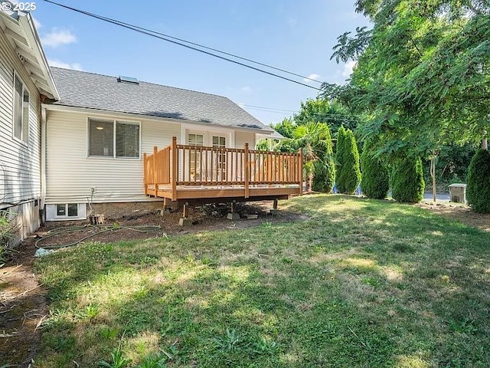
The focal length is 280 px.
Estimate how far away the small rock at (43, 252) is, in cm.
440.8
